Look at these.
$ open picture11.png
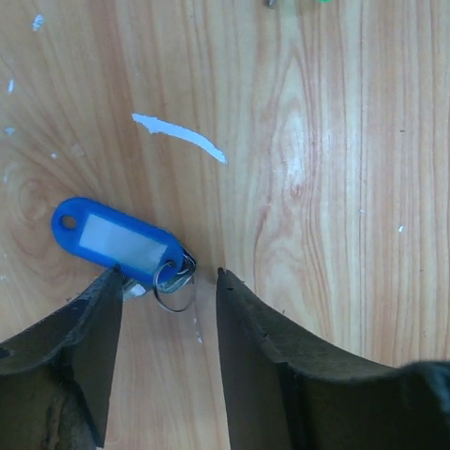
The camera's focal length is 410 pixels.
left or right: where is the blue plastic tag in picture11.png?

left

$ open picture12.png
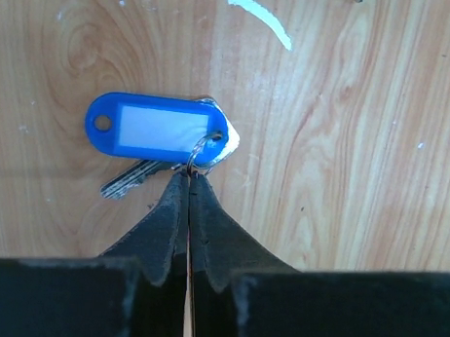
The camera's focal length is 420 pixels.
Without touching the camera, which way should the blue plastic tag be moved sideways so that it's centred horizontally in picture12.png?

right

